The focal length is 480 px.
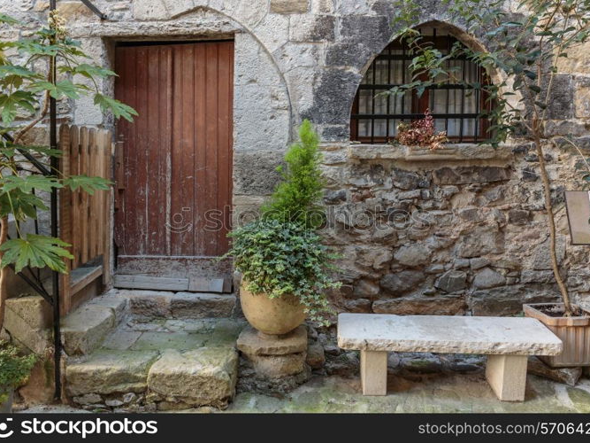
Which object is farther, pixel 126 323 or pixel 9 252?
pixel 126 323

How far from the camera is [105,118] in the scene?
3.59 meters

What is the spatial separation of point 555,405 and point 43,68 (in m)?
4.10

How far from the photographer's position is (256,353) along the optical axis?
2974mm

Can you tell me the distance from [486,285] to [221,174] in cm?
217

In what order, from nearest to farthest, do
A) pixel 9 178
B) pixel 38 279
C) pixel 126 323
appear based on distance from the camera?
pixel 9 178 → pixel 38 279 → pixel 126 323

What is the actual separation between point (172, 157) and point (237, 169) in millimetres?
593

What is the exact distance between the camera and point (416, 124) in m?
3.54

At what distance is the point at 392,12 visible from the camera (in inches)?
134

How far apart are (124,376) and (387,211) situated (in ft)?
6.79

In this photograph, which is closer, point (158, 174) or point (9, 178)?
point (9, 178)

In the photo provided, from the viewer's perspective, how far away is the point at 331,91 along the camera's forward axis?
136 inches

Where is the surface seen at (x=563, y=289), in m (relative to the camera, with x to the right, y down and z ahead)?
(1.75, 0.44, 3.14)

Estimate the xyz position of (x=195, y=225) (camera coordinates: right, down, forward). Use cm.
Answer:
(-77, 3, 378)

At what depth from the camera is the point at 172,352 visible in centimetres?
298

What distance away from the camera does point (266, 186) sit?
3.51m

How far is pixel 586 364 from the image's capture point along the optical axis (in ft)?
9.92

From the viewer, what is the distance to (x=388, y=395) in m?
2.92

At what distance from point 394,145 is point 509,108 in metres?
0.88

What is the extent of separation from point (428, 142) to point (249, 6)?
1.61m

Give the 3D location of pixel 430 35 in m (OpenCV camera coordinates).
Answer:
(1.02, -1.40, 3.65)

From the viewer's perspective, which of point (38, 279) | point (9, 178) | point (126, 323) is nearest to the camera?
point (9, 178)

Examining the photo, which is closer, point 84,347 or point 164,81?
point 84,347
